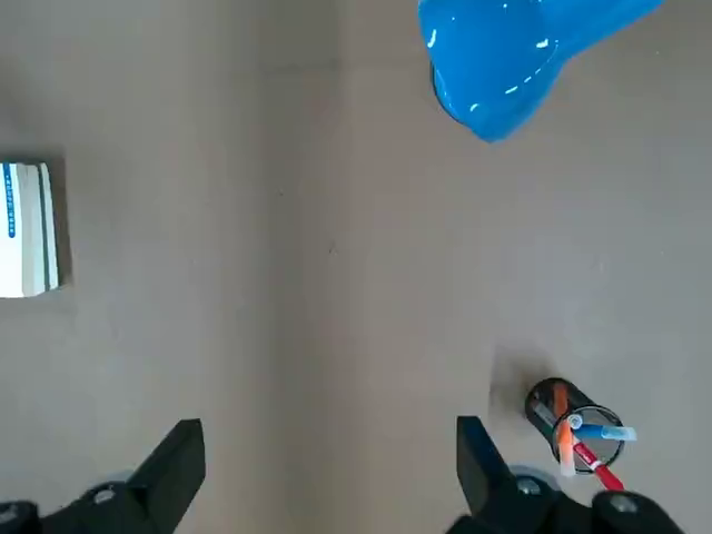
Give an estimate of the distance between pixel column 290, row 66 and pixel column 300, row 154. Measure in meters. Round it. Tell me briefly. Measured in 3D, the distance from pixel column 290, row 66 to pixel column 300, row 154 is 0.11 m.
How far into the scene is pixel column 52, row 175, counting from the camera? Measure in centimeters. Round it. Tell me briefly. Pixel column 52, row 175 is at a depth of 57 cm.
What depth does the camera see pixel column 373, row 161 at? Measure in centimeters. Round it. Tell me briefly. In this image, the depth of pixel column 373, row 161 is roughly 57 cm.
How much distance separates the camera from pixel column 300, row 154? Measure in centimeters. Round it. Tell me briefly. The distance from the camera to pixel column 300, row 154 is 57 cm.
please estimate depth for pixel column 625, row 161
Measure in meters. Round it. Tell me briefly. Measured from the camera, pixel column 625, row 161 is 0.56 m away.
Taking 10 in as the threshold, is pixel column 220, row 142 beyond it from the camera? yes
